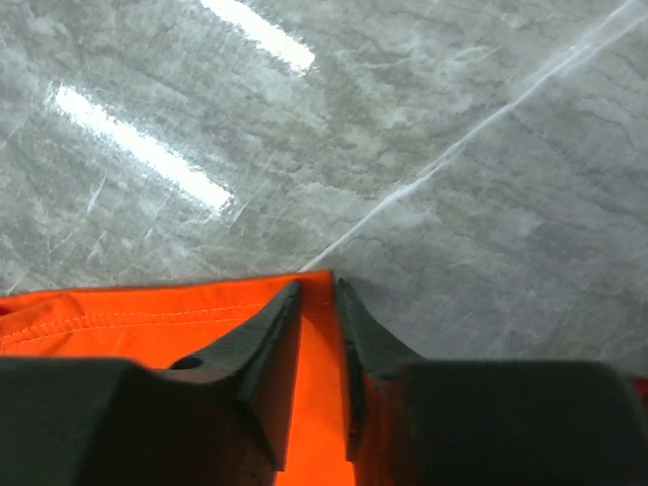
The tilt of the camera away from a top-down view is 22 degrees.
